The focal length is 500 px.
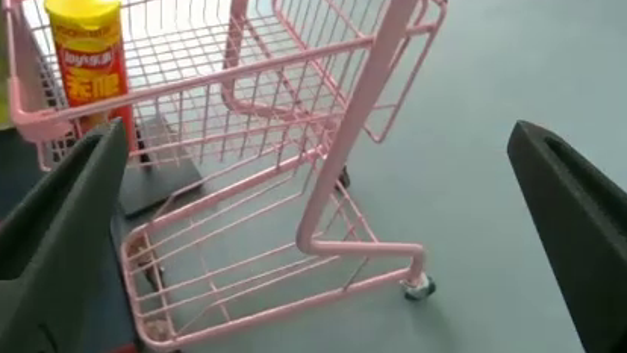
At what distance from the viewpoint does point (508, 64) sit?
1679mm

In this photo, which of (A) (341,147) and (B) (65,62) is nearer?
(B) (65,62)

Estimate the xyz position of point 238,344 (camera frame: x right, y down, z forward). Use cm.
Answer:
(-16.3, 35.7, 106.9)

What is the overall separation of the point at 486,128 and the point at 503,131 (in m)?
0.05

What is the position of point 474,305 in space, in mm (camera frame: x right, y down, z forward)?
(356, 288, 1164)

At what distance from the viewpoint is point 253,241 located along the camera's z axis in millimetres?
1204

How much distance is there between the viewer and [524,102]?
1577 millimetres

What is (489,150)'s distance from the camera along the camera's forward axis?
144.9cm

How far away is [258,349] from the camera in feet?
3.51

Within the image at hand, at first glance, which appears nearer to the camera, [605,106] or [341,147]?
[341,147]

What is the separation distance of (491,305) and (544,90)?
0.79 m

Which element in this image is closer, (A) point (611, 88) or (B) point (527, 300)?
(B) point (527, 300)

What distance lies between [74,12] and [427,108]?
123.8 centimetres

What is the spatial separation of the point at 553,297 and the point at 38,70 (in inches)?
44.68

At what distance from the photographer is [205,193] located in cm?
128.8

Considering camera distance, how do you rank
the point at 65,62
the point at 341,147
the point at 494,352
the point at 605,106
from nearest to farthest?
the point at 65,62
the point at 341,147
the point at 494,352
the point at 605,106

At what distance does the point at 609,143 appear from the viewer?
1.50 m

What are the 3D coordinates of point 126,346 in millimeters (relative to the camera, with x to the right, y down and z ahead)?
(-357, 322, 939)

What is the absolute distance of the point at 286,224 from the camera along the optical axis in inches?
48.86

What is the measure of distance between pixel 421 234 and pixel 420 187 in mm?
143

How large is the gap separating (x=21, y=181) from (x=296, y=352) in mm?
651

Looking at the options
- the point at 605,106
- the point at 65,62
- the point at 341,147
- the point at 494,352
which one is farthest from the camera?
the point at 605,106

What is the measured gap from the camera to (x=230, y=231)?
1.22 m
